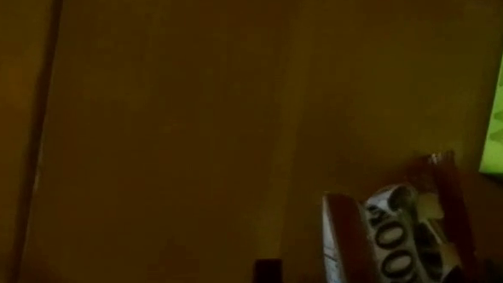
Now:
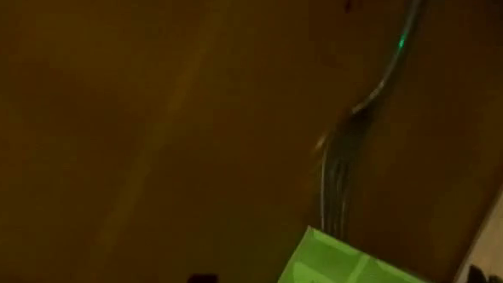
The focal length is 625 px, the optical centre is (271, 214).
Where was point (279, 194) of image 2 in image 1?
out of view
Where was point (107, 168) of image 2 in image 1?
out of view
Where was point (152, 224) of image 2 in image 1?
[345, 17]
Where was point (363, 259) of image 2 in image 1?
out of view
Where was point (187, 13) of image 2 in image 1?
out of view
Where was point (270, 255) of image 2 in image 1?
[481, 47]
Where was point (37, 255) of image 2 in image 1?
[232, 69]
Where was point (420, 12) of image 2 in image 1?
out of view
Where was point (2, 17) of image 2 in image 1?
out of view
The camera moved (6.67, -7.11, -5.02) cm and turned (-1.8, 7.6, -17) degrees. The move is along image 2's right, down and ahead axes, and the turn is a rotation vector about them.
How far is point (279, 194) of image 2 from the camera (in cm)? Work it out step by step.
Same point in image 1: out of view, so can't triangulate
Depth ≈ 29.5 cm
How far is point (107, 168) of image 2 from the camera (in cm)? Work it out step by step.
Same point in image 1: out of view, so can't triangulate
Depth ≈ 24.3 cm
